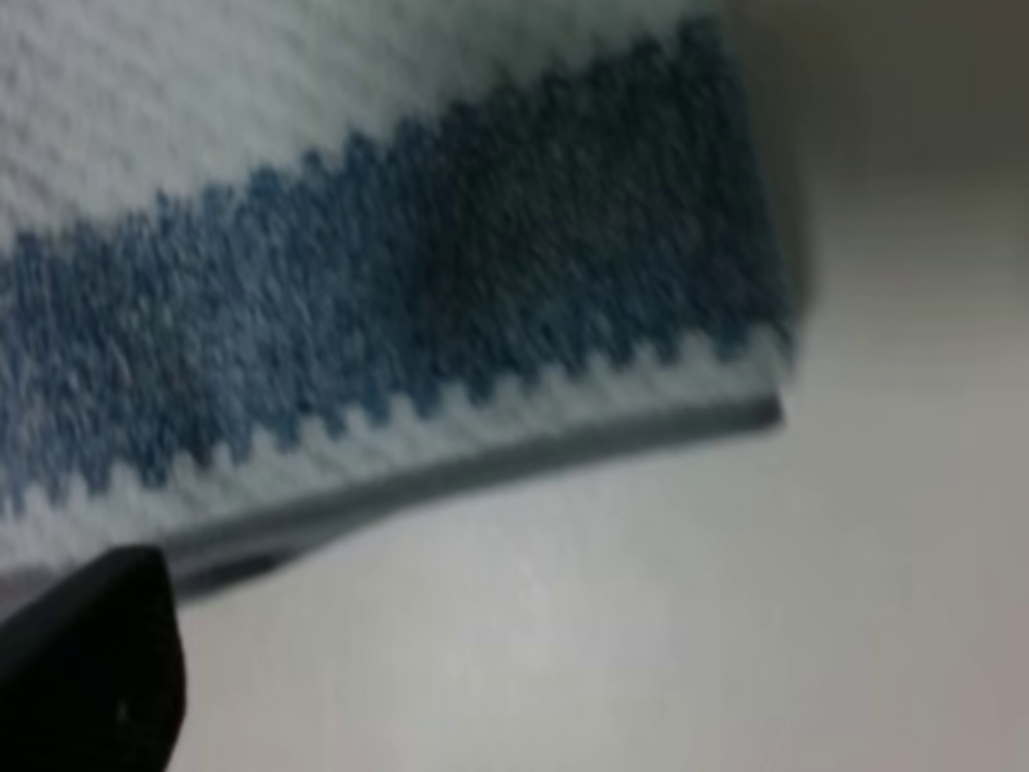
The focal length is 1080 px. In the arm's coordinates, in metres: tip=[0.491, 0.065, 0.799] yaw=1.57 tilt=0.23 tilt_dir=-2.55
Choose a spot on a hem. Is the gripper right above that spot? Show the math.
Hem: pixel (500, 459)
Spot straight below the gripper: (643, 450)
Error right in the image ≈ -0.024 m
Error up in the image ≈ -0.002 m
Image right, in the arm's axes = (cos(yaw), sin(yaw)) = (cos(1.57), sin(1.57)) = (0.001, 1.000)
Image up, in the arm's axes = (-sin(yaw), cos(yaw)) = (-1.000, 0.001)
Move = error right × image right + error up × image up = -0.024 × (0.001, 1.000) + (-0.002) × (-1.000, 0.001) = (0.002, -0.024) m
New position = tip + move = (0.491, 0.065) + (0.002, -0.024) = (0.493, 0.041) m
Distance to move = √(0.002² + (-0.024)²) = 0.024 m
Lined up (within 0.02 m)? 0.024 ≥ 0.02, so no
